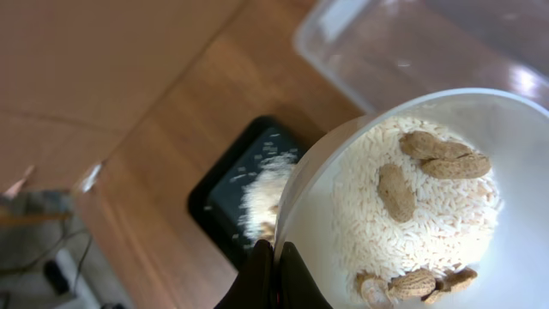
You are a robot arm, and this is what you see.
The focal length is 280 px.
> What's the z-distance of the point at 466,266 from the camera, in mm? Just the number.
104
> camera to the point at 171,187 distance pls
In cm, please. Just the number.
46.7
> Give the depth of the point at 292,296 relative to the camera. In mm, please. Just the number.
59
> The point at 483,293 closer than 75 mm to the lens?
No.
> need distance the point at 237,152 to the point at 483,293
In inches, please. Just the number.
13.9
